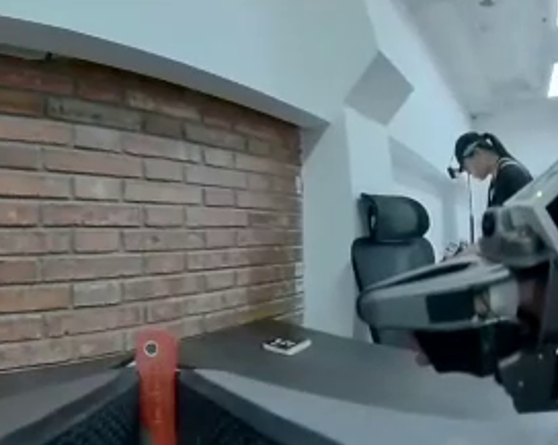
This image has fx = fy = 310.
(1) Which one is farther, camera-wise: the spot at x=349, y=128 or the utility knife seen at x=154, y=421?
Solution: That would be the spot at x=349, y=128.
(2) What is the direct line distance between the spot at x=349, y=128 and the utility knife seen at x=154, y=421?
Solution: The distance is about 108.9 cm.
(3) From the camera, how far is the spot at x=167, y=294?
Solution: 70.4 cm from the camera.
